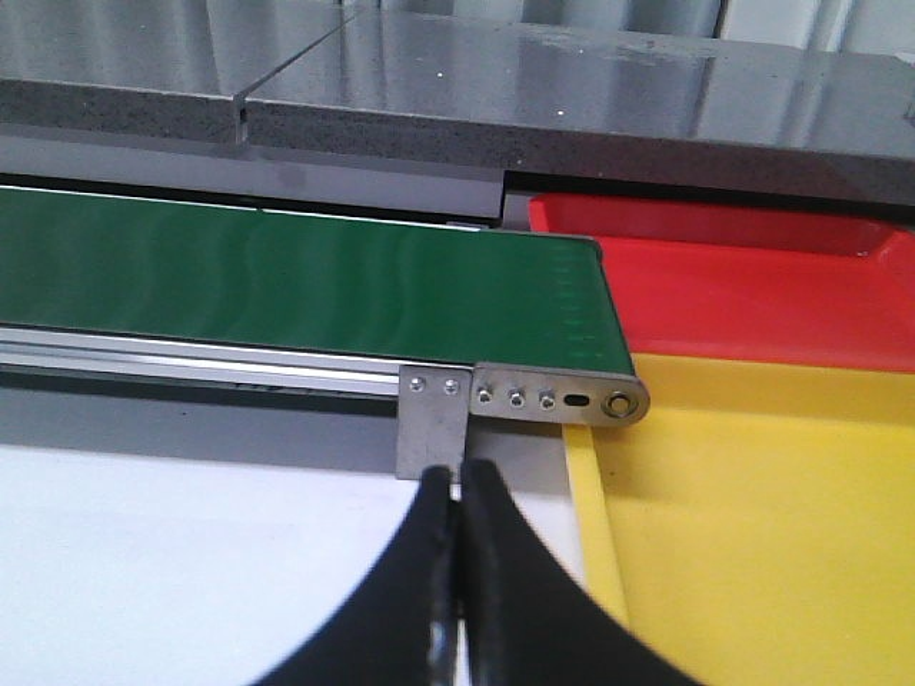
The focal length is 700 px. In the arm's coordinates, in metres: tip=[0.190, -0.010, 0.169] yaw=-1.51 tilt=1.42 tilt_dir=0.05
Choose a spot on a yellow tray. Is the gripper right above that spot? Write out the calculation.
Yellow tray: pixel (748, 515)
Going straight down, the gripper lands: below the image
Error right in the image ~ 0.148 m
Error up in the image ~ 0.168 m
Image right, in the arm's axes = (cos(yaw), sin(yaw)) = (cos(-1.51), sin(-1.51)) = (0.061, -0.998)
Image up, in the arm's axes = (-sin(yaw), cos(yaw)) = (0.998, 0.061)
Move = error right * image right + error up * image up = 0.148 * (0.061, -0.998) + 0.168 * (0.998, 0.061) = (0.177, -0.137) m
New position = tip + move = (0.190, -0.010) + (0.177, -0.137) = (0.367, -0.147) m
Length of the move = sqrt(0.177**2 + (-0.137)**2) = 0.224 m
Lined up (within 0.02 m)? 0.224 >= 0.02, so no
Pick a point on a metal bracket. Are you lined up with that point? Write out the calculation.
Metal bracket: pixel (433, 399)
Going straight down, the gripper lands: below the image
Error right in the image ~ -0.007 m
Error up in the image ~ 0.181 m
Image right, in the arm's axes = (cos(yaw), sin(yaw)) = (cos(-1.51), sin(-1.51)) = (0.061, -0.998)
Image up, in the arm's axes = (-sin(yaw), cos(yaw)) = (0.998, 0.061)
Move = error right * image right + error up * image up = -0.007 * (0.061, -0.998) + 0.181 * (0.998, 0.061) = (0.180, 0.018) m
New position = tip + move = (0.190, -0.010) + (0.180, 0.018) = (0.370, 0.008) m
Length of the move = sqrt(0.180**2 + 0.018**2) = 0.181 m
Lined up (within 0.02 m)? 0.181 >= 0.02, so no
